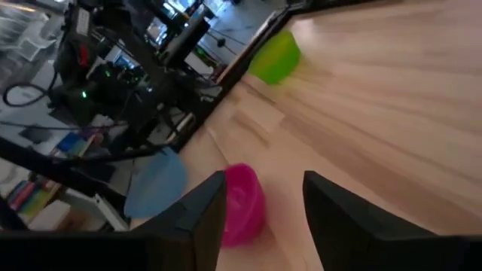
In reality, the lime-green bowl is 4.1 inches wide.
